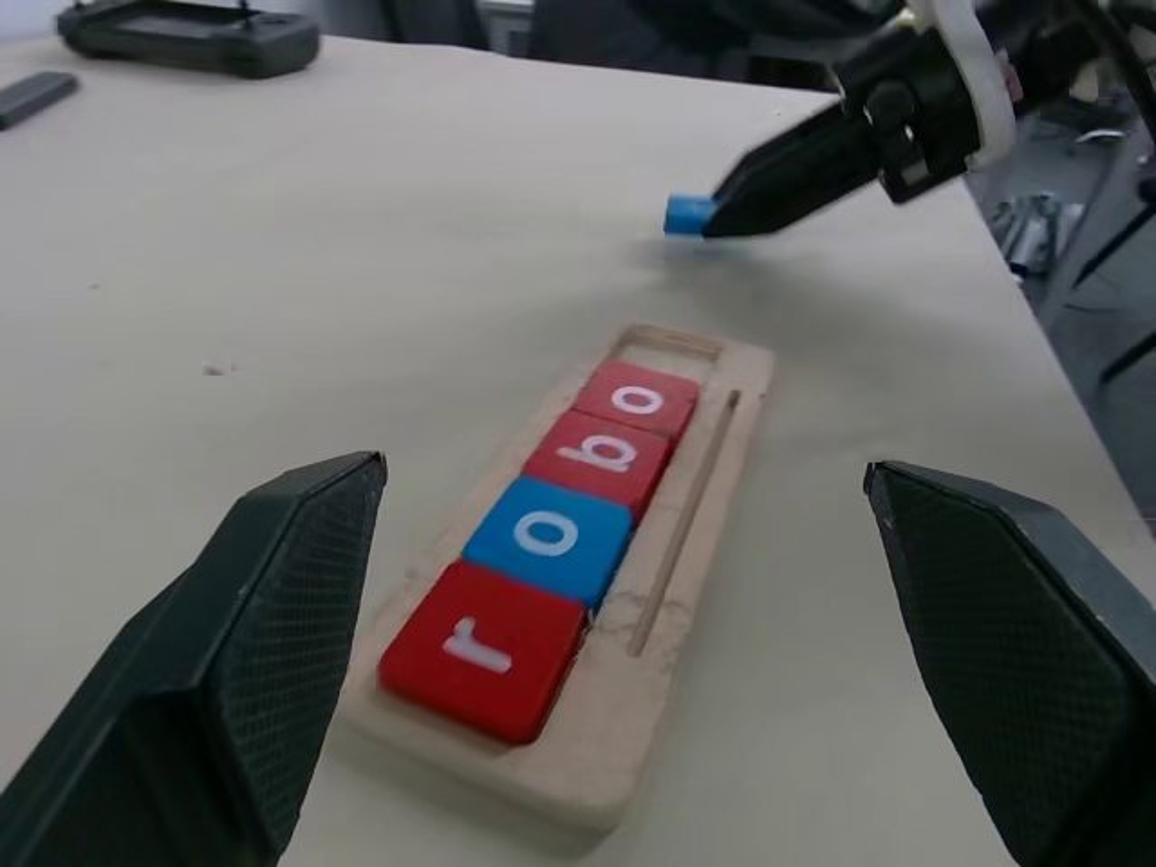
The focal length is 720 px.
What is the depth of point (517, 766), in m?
0.12
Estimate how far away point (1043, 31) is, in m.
0.23
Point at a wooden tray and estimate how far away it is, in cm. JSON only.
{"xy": [580, 772], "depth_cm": 11.5}
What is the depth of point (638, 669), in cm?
13.1
